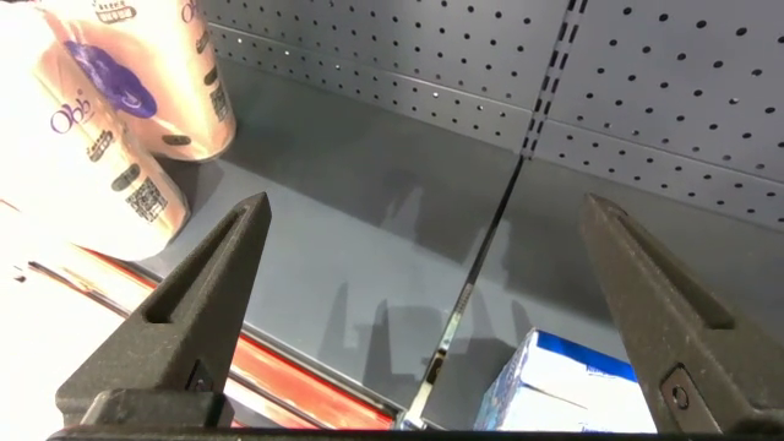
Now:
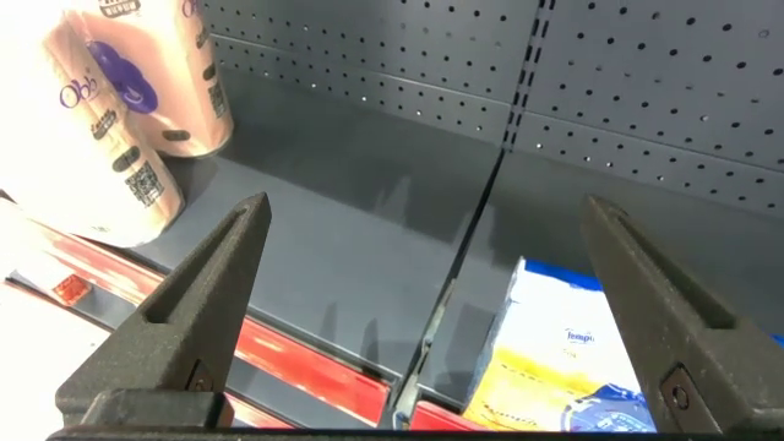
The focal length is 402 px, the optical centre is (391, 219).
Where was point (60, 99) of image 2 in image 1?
[51, 125]
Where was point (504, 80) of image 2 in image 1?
[525, 85]
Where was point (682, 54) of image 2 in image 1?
[728, 66]
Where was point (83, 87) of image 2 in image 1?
[76, 110]
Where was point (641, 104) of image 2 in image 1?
[676, 118]
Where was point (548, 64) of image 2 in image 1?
[574, 71]
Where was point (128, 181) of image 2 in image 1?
[128, 200]
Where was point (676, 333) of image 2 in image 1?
on the gripper
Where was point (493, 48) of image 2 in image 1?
[514, 52]
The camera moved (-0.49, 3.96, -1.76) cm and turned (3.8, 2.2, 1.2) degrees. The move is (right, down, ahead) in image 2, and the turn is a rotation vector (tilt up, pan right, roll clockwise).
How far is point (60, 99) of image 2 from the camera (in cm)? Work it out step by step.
Same point in image 1: (51, 125)
Lens distortion: small
With the camera's turn undone = (51, 125) rotated by (-3.8, -2.2, -1.2) degrees = (27, 157)
Parallax in y = 157 - 99 = 58 px
Pixels from centre = 157 - 219 = -62 px
Depth = (focal length * move down - pixels from centre * move ahead) / parallax = (402 * 3.96 - (-62) * (-1.76)) / 58 = (1591.92 - 109.12) / 58 = 1482.8 / 58 = 25.6 cm
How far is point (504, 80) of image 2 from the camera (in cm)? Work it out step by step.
Same point in image 1: (525, 85)
Lens distortion: small
With the camera's turn undone = (525, 85) rotated by (-3.8, -2.2, -1.2) degrees = (503, 113)
Parallax in y = 113 - 80 = 33 px
Pixels from centre = 113 - 219 = -106 px
Depth = (focal length * move down - pixels from centre * move ahead) / parallax = (402 * 3.96 - (-106) * (-1.76)) / 33 = (1591.92 - 186.56) / 33 = 1405.36 / 33 = 42.6 cm
